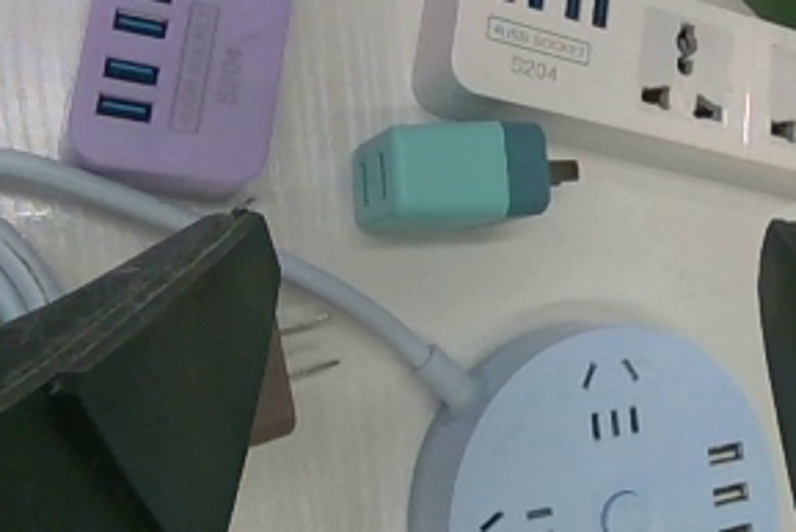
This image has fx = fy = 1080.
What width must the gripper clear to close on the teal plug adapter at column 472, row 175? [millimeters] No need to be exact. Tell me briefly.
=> The teal plug adapter at column 472, row 175 measures 27 millimetres across.
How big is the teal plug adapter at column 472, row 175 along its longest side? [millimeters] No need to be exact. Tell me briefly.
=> Taking its longest dimension, the teal plug adapter at column 472, row 175 measures about 64 millimetres.
